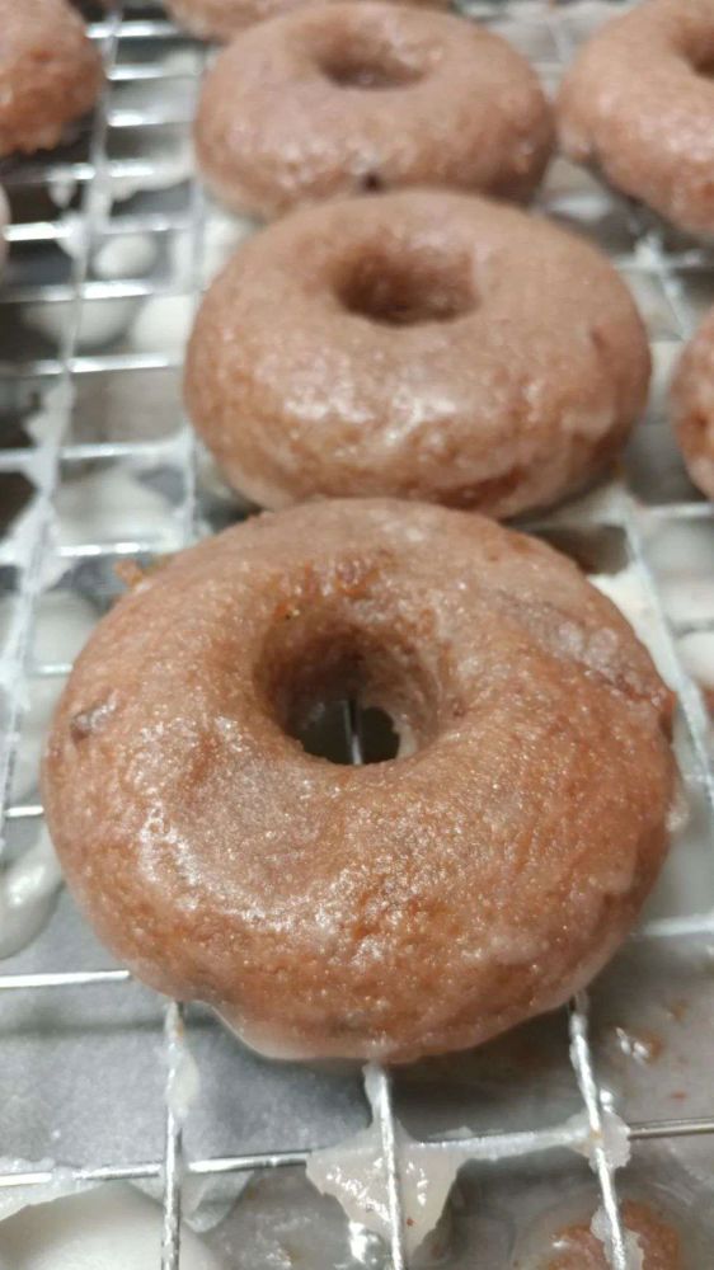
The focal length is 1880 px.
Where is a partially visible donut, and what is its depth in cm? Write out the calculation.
Position in the image: (388, 840)
Opposite edges: (42, 779), (672, 779)
Size in pixels = 672 − 42 = 630 px
True size ≈ 8.0 cm
Depth = focal length × true size / size in pixels = 1880 × 8.0 / 630 = 23.9 cm
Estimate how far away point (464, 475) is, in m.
0.288
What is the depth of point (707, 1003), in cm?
25.4
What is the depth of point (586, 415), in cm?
29.4
